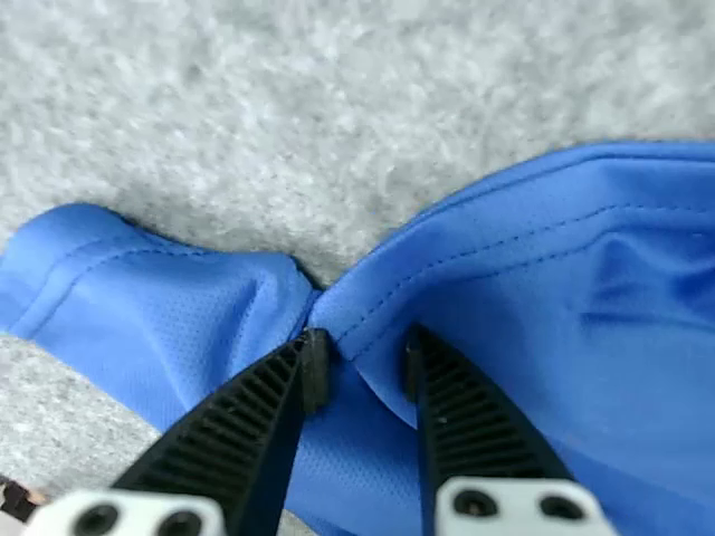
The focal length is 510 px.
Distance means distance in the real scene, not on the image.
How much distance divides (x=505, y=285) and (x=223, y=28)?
9.9 cm

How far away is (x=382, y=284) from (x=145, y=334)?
0.068m

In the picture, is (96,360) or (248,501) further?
(96,360)

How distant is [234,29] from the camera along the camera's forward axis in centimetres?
12.9

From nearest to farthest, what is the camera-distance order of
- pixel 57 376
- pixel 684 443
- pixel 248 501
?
pixel 248 501 < pixel 684 443 < pixel 57 376

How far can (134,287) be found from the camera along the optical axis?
0.143 metres

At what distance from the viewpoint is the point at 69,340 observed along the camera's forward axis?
15.3cm

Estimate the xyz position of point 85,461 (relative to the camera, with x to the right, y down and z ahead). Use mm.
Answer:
(-116, 89, 228)

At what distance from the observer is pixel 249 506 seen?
3.14 inches

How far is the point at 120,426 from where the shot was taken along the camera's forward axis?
20.9 centimetres

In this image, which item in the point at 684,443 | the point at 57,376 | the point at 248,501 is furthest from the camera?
the point at 57,376

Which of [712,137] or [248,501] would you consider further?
[712,137]

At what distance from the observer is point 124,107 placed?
0.144 m

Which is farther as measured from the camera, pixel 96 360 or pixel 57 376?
pixel 57 376

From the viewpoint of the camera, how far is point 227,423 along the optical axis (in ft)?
0.316

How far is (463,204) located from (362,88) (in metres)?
0.040

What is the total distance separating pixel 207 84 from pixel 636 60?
0.108 meters

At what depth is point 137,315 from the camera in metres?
0.142

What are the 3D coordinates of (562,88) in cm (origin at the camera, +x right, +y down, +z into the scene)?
(5.4, -4.3, 12.6)

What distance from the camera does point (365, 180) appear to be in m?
0.145

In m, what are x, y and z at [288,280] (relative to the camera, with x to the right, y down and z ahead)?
(-0.016, 0.005, 0.148)

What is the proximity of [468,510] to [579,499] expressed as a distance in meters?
0.016

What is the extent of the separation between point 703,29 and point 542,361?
89 mm
